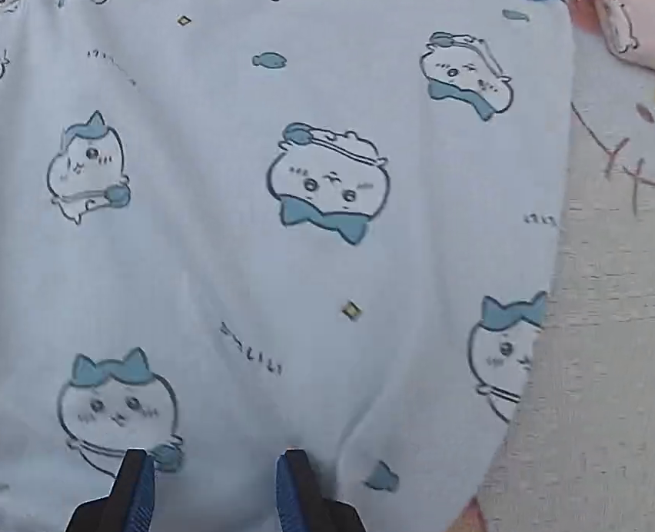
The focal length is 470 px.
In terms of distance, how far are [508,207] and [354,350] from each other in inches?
2.31

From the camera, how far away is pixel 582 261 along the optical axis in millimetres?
120

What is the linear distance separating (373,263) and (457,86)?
0.063m

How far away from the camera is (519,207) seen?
0.123 metres

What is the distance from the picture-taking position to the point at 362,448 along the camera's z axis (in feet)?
0.344

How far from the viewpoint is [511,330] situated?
0.114 meters

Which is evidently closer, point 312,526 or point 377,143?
point 312,526

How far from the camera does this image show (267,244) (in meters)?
0.114

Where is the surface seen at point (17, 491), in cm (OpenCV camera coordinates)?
(-8.1, 5.9, 9.6)

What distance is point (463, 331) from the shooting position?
11.3cm

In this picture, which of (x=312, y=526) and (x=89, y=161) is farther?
(x=89, y=161)

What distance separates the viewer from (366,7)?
0.139m

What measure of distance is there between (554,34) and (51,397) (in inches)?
7.74

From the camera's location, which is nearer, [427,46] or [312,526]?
[312,526]

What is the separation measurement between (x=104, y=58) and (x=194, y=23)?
30 millimetres

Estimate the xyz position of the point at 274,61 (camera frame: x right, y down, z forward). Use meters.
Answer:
(-0.012, -0.060, 0.130)

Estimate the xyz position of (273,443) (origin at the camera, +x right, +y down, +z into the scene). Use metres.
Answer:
(-0.012, 0.041, 0.104)

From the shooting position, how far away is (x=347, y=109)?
12.7cm

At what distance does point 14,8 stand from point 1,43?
0.81 inches

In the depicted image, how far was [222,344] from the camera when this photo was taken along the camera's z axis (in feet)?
0.354

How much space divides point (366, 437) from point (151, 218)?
75 millimetres
